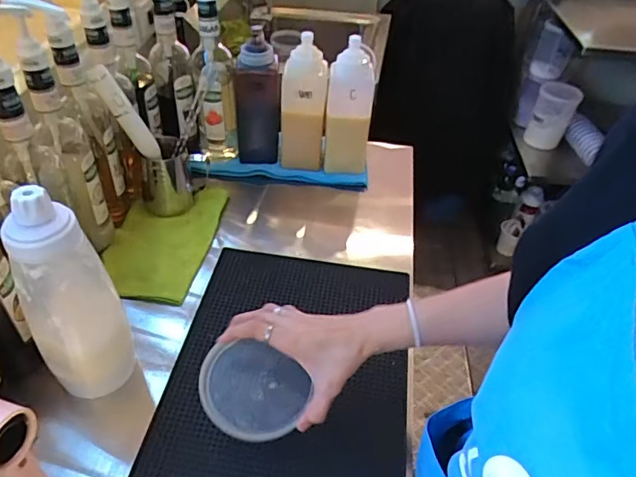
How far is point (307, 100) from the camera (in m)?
0.876
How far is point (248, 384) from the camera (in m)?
0.557
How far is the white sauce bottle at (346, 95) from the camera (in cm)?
89.0
